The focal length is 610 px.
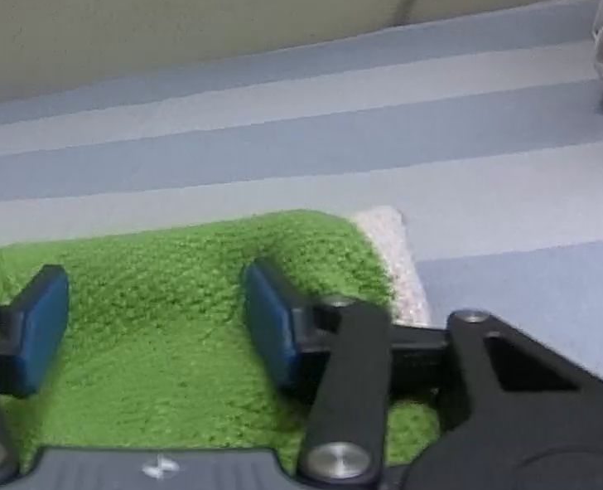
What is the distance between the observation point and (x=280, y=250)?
6.48 inches

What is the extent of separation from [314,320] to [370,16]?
403 millimetres

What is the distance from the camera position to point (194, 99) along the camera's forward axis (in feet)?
1.348

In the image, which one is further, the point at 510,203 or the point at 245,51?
the point at 245,51

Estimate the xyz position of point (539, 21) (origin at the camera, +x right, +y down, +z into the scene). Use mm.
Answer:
(171, -143, 386)

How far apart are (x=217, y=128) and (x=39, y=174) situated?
119 millimetres

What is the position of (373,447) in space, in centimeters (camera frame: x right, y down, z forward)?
(0.9, 2.3, 6.7)

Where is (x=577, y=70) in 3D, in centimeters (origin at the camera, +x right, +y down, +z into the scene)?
(15.9, -8.9, 31.5)

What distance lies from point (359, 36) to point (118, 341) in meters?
0.339

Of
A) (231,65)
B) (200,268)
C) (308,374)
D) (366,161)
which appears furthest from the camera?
(231,65)

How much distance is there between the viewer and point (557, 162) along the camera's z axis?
0.829ft

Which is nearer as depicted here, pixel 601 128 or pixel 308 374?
pixel 308 374

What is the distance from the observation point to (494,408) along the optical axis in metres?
0.074

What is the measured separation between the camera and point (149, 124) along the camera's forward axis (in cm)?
39.2

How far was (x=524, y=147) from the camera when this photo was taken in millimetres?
269

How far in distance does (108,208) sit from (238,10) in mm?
234

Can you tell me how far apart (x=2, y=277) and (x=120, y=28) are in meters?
0.368

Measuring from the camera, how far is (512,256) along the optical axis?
214mm

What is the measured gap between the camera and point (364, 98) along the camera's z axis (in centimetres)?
35.0

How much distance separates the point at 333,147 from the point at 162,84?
20.3 cm

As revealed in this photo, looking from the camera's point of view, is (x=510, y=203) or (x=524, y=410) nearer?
(x=524, y=410)

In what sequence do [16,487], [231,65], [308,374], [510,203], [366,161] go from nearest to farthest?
[16,487] < [308,374] < [510,203] < [366,161] < [231,65]

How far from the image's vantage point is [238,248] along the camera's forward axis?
0.172 metres
